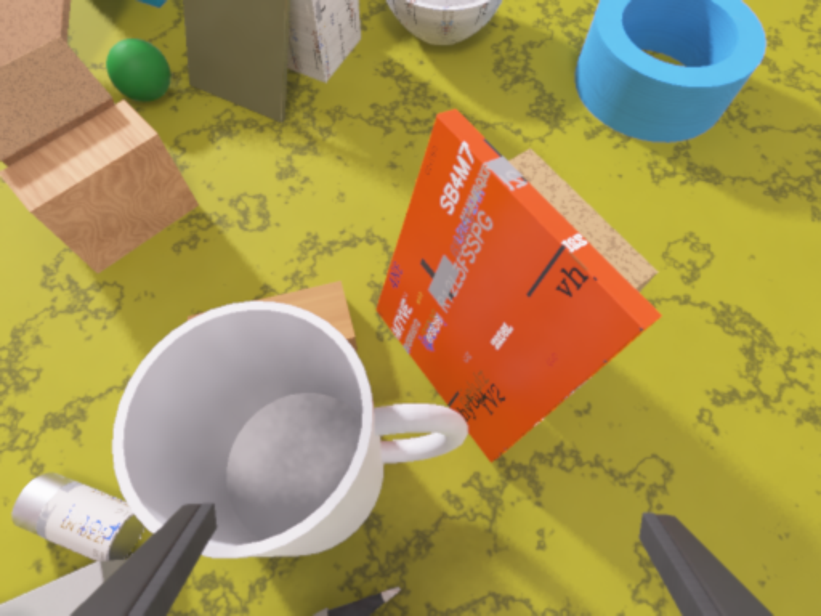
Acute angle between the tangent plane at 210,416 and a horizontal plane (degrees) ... 90
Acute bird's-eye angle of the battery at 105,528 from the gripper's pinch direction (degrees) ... 18
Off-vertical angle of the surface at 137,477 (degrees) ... 1
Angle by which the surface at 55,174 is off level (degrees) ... 0
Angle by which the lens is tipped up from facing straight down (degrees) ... 25
